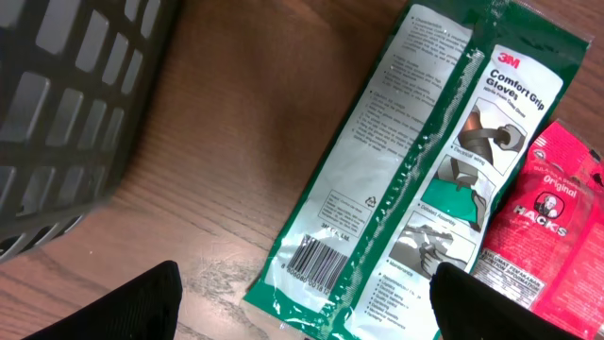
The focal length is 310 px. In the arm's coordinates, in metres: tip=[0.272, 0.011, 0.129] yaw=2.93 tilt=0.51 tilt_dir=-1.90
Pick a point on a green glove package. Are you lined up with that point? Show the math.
Green glove package: pixel (475, 70)
Spot straight below the gripper: (288, 227)
Error right in the image ≈ 0.134 m
Error up in the image ≈ 0.116 m
Image right, in the arm's axes = (cos(yaw), sin(yaw)) = (cos(2.93), sin(2.93)) = (-0.978, 0.210)
Image up, in the arm's axes = (-sin(yaw), cos(yaw)) = (-0.210, -0.978)
Move = error right × image right + error up × image up = 0.134 × (-0.978, 0.210) + 0.116 × (-0.210, -0.978) = (-0.155, -0.085) m
Goal = tip + move = (0.272, 0.011) + (-0.155, -0.085) = (0.117, -0.074) m
Distance to move = √((-0.155)² + (-0.085)²) = 0.177 m
Lined up (within 0.02 m)? 0.177 ≥ 0.02, so no
